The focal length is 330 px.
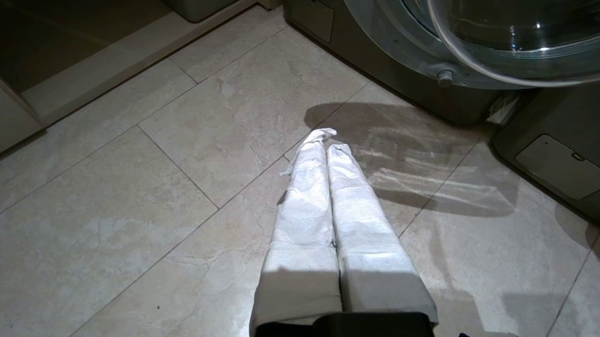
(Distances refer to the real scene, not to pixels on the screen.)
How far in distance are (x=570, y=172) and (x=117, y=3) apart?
1324mm

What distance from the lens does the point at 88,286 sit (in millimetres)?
671

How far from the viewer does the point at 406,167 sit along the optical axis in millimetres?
853

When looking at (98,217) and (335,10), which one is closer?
(98,217)

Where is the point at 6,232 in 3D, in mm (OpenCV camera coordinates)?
(-639, 140, 715)

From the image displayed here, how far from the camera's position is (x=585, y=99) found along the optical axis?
0.641m

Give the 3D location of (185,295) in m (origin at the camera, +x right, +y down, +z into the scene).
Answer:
(-0.232, 0.259, 0.671)

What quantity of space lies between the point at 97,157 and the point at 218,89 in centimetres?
35.5

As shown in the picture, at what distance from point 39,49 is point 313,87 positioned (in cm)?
77.7

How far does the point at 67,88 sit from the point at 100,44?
17.4 centimetres

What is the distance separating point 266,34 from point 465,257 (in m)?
0.851

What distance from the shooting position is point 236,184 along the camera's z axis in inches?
31.46

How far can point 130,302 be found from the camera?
660mm

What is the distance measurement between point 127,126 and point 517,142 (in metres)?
0.970

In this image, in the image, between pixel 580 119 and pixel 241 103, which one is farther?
pixel 241 103

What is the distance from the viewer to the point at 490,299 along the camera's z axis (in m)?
0.706

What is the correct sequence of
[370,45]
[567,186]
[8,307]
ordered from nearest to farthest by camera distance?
[8,307] < [567,186] < [370,45]

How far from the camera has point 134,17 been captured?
1.014m

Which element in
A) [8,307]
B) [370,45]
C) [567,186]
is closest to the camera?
[8,307]

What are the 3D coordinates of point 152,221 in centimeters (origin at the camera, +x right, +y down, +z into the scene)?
(-33.1, 11.8, 74.4)

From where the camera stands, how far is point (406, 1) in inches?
19.09

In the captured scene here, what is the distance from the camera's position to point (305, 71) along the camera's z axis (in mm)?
1000

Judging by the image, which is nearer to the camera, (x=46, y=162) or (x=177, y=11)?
(x=46, y=162)
